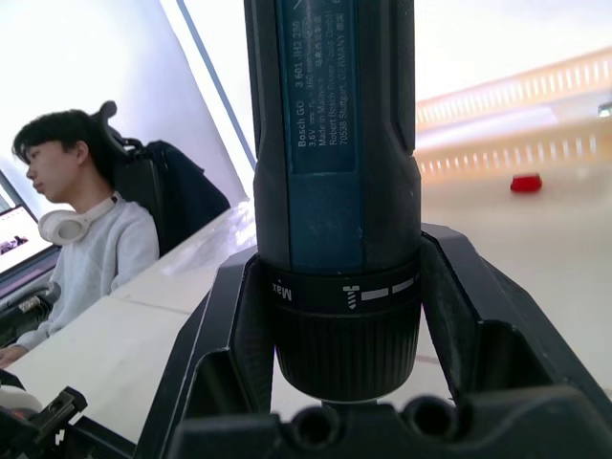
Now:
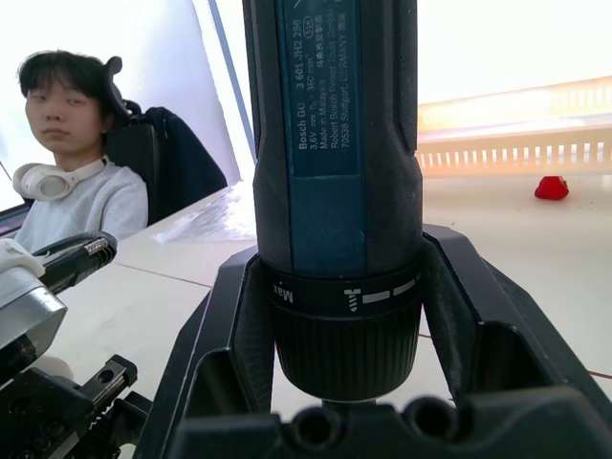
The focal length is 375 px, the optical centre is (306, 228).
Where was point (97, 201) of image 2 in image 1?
[110, 239]
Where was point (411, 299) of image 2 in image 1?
on the gripper
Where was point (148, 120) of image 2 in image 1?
[148, 155]
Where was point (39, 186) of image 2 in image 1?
[57, 232]
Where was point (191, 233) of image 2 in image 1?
[196, 263]
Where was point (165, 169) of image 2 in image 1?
[170, 200]
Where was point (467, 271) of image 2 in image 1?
on the gripper
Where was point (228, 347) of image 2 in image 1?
on the gripper
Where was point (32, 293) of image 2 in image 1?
out of view
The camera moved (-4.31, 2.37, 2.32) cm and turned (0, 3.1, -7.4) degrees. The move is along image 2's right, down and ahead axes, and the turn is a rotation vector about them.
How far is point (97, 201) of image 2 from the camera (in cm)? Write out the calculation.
In image 1: (110, 239)
Lens distortion: small
Without the rotation = (110, 239) rotated by (0, -3.1, 7.4) degrees = (84, 212)
Parallax in x = 84 − 97 = -13 px
Pixels from centre = 84 − 306 = -222 px
Depth = (focal length × move right − pixels from centre × move ahead) / parallax = (375 × (-4.31) − (-222) × 2.32) / (-13) = (-1616.25 − (-515.04)) / (-13) = -1101.21 / (-13) = 84.7 cm
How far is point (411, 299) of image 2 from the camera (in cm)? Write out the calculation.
In image 1: it moves with the camera, so can't triangulate
Depth ≈ 8.2 cm
